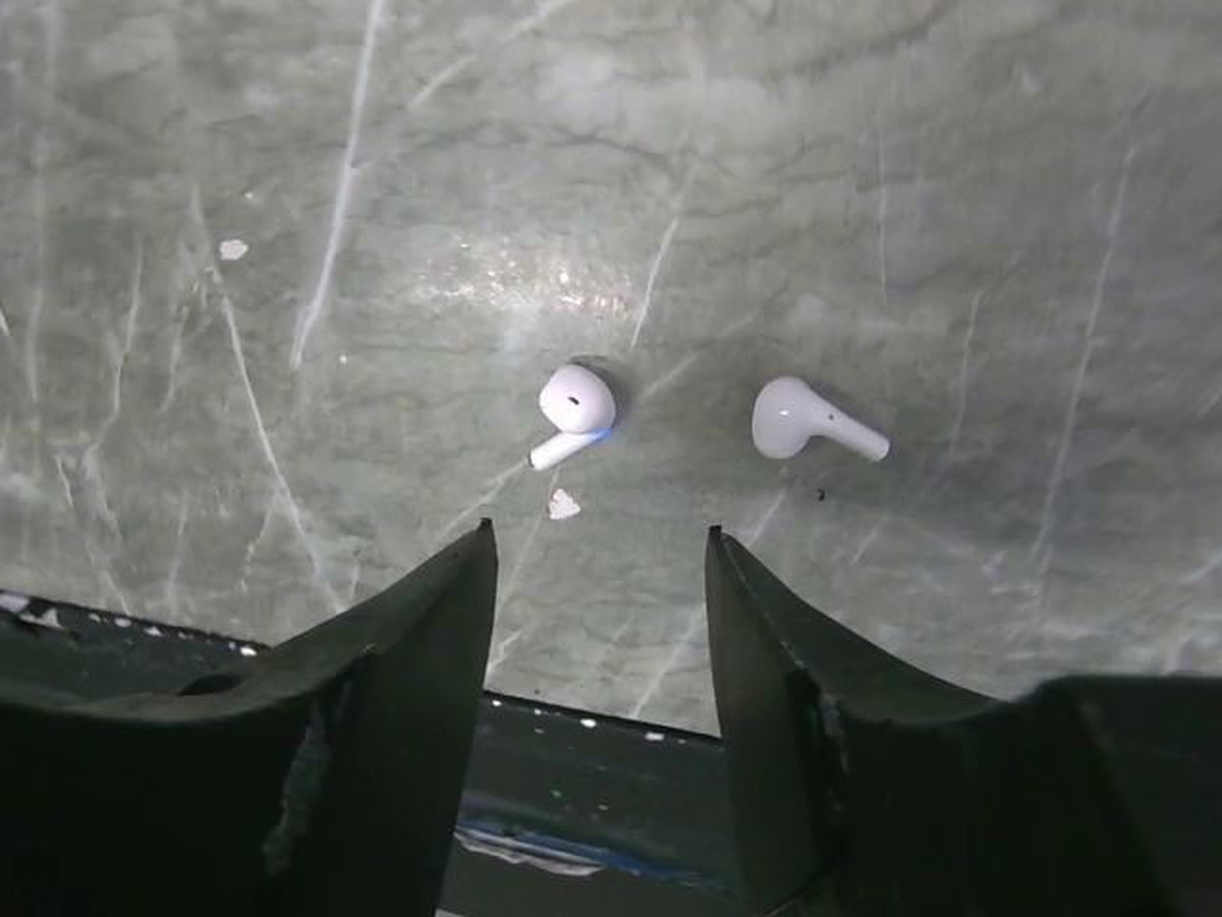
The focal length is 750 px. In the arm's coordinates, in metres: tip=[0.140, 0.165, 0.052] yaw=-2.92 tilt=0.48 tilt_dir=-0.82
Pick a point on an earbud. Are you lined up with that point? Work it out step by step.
Earbud: pixel (575, 400)
Going straight down, the gripper lands at: (650, 452)
Offset right in the picture ≈ -0.016 m
Offset up in the picture ≈ 0.017 m
Picture right, in the arm's axes = (cos(yaw), sin(yaw)) = (cos(-2.92), sin(-2.92)) = (-0.976, -0.220)
Picture up, in the arm's axes = (-sin(yaw), cos(yaw)) = (0.220, -0.976)
Move = offset right × picture right + offset up × picture up = -0.016 × (-0.976, -0.220) + 0.017 × (0.220, -0.976) = (0.019, -0.013) m
Goal = tip + move = (0.140, 0.165) + (0.019, -0.013) = (0.159, 0.152) m
Distance to move = √(0.019² + (-0.013)²) = 0.023 m
Lined up (within 0.02 m)? 0.023 ≥ 0.02, so no
